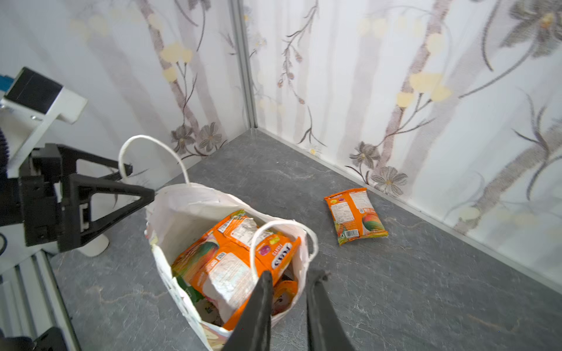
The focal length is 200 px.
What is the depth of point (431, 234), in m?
0.539
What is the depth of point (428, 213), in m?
0.599
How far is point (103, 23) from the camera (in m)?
0.432
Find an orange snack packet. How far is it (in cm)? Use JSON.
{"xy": [358, 223], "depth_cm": 52.7}
